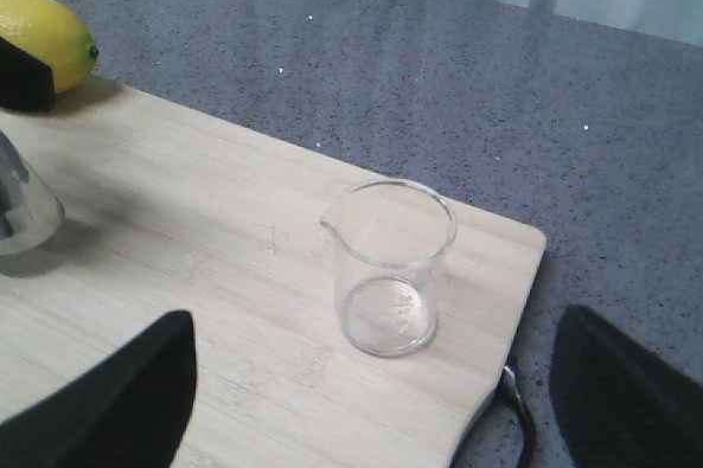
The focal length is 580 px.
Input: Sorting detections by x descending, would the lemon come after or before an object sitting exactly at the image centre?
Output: after
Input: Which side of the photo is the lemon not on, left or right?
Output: right
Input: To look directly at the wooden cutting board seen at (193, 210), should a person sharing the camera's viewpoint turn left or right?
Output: left
